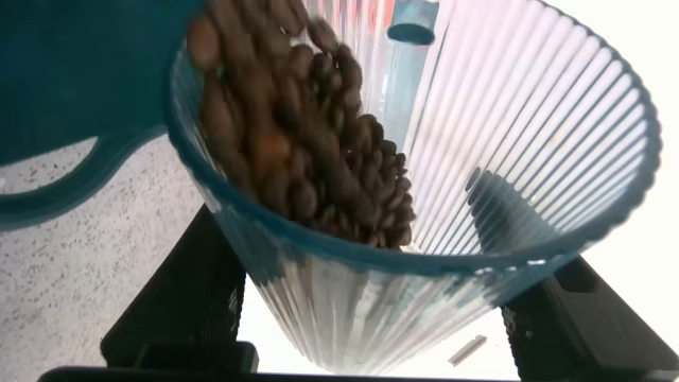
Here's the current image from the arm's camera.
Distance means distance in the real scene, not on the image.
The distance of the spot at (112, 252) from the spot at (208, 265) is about 9.6 inches.
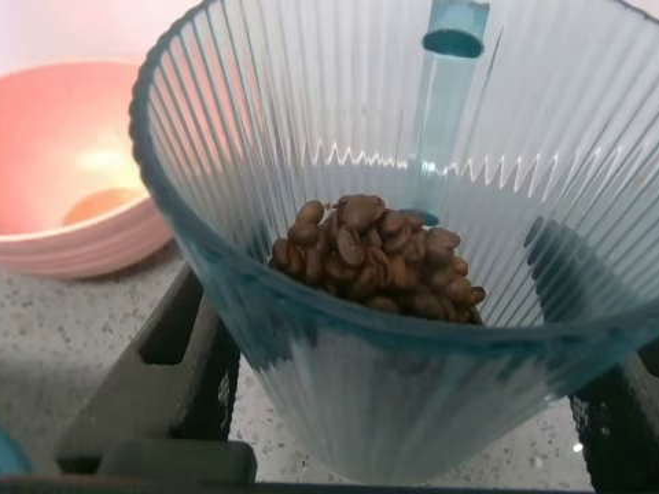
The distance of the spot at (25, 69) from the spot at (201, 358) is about 10.9 inches.
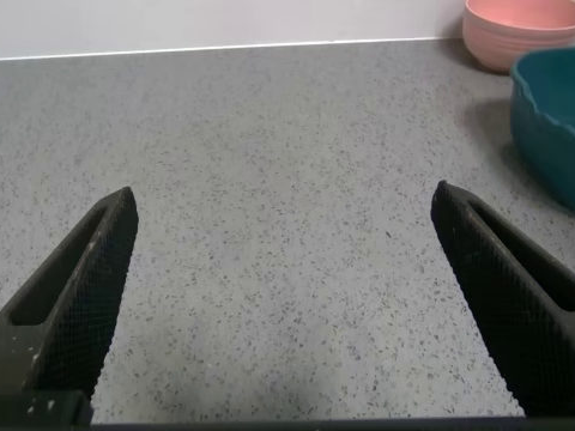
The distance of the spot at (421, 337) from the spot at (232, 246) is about 6.0 inches.
